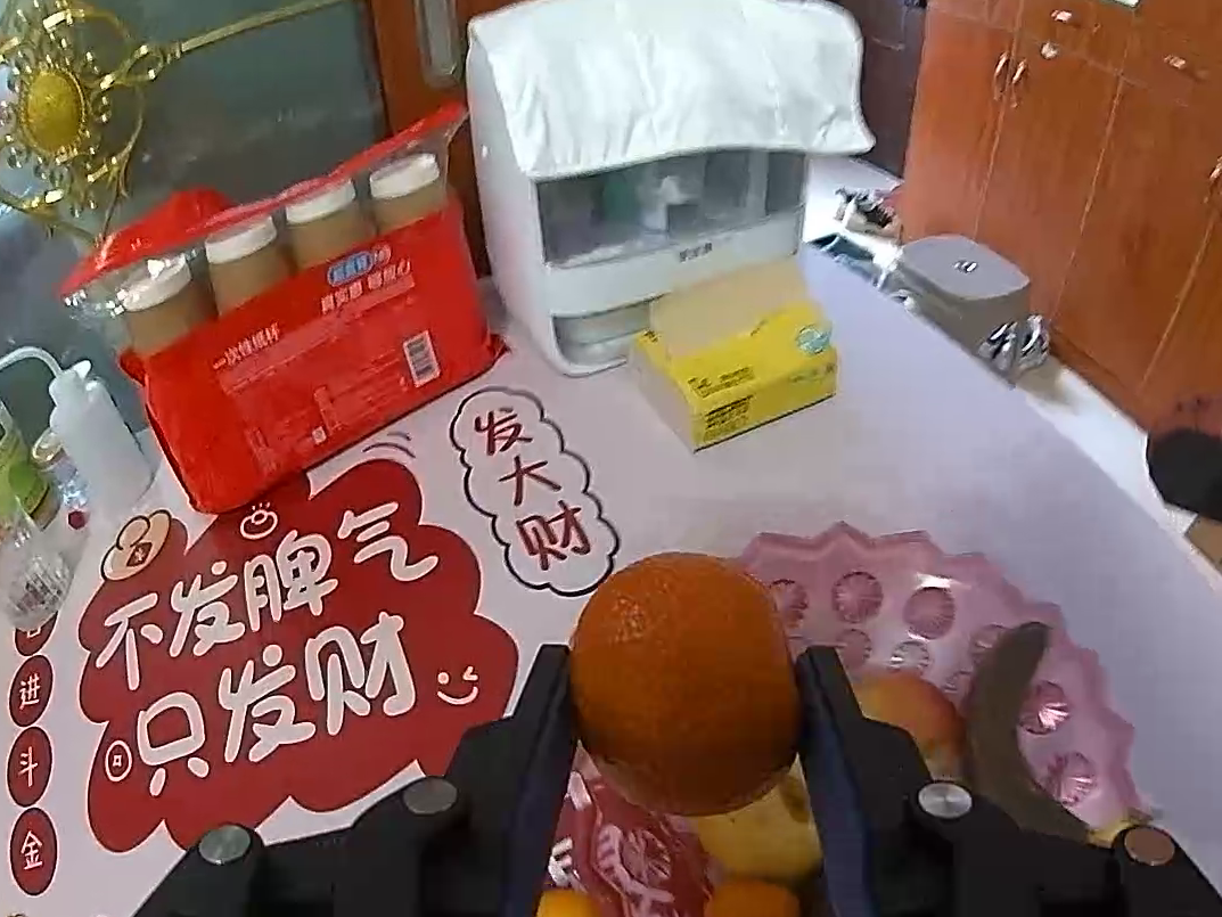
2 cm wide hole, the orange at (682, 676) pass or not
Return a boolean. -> false
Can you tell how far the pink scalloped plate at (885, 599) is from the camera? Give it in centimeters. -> approx. 37.4 cm
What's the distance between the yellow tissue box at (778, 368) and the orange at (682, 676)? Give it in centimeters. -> approx. 42.6 cm
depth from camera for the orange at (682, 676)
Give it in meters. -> approx. 0.097 m
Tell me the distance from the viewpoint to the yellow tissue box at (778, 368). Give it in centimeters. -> approx. 50.1 cm
